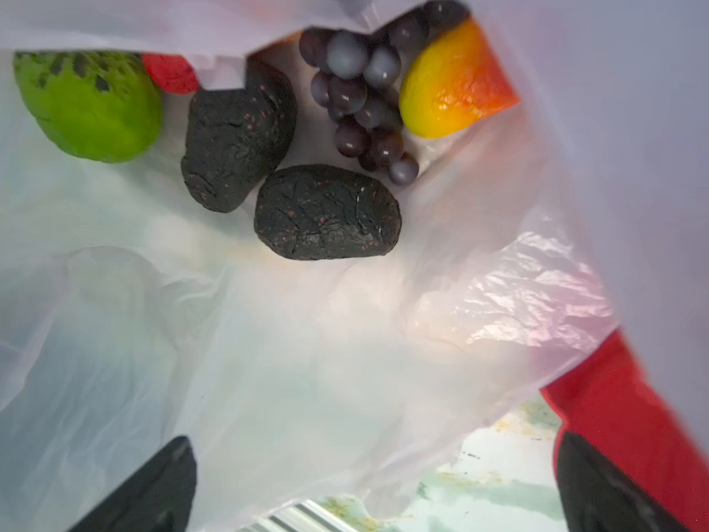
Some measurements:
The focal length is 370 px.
To place the mango at the green kiwi, which direction across the image would it travel, left or right? Return JSON.
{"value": "left"}
The dark avocado stays put; if you carried the green kiwi there, would you move it right or left across the image? Return JSON.
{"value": "right"}
Is the mango narrow enough for a 3.6 centimetres grip? Return JSON.
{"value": false}
